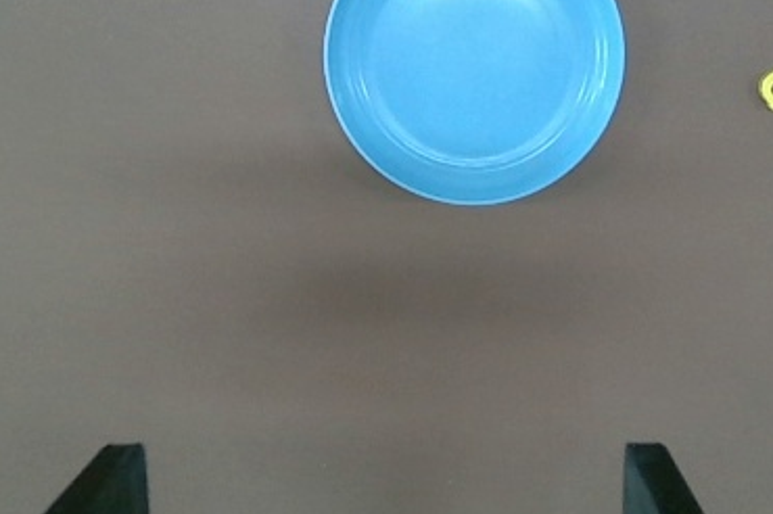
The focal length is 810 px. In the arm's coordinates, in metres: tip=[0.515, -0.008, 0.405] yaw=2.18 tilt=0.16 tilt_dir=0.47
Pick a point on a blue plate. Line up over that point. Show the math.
Blue plate: pixel (475, 53)
Going straight down, the gripper lands at: (436, 101)
Gap right in the image ≈ 0.026 m
Gap up in the image ≈ 0.032 m
Image right, in the arm's axes = (cos(yaw), sin(yaw)) = (cos(2.18), sin(2.18)) = (-0.572, 0.820)
Image up, in the arm's axes = (-sin(yaw), cos(yaw)) = (-0.820, -0.572)
Move = gap right · image right + gap up · image up = 0.026 · (-0.572, 0.820) + 0.032 · (-0.820, -0.572) = (-0.041, 0.003) m
New position = tip + move = (0.515, -0.008) + (-0.041, 0.003) = (0.474, -0.005) m
Distance to move = √((-0.041)² + 0.003²) = 0.041 m
Lined up to begin with (within 0.02 m)? 0.041 ≥ 0.02, so no
